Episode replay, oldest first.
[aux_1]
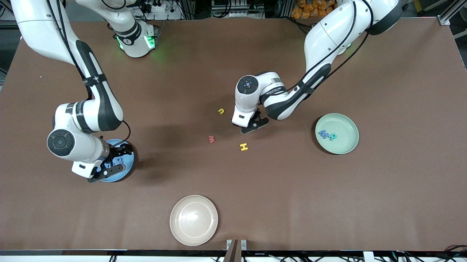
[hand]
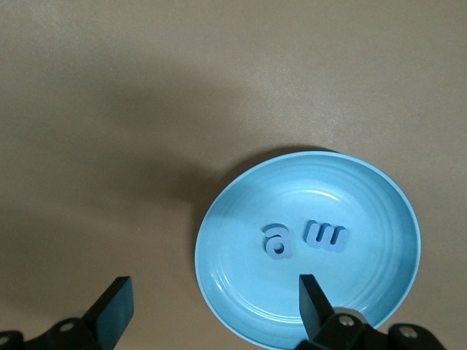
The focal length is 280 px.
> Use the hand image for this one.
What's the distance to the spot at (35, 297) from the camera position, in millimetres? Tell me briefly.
Around 284 mm.
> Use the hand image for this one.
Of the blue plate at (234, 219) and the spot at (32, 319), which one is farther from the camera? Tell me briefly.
My answer is the spot at (32, 319).
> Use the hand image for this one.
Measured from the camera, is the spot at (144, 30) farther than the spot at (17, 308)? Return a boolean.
False
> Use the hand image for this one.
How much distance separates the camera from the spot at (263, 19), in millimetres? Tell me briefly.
It's about 221 mm away.
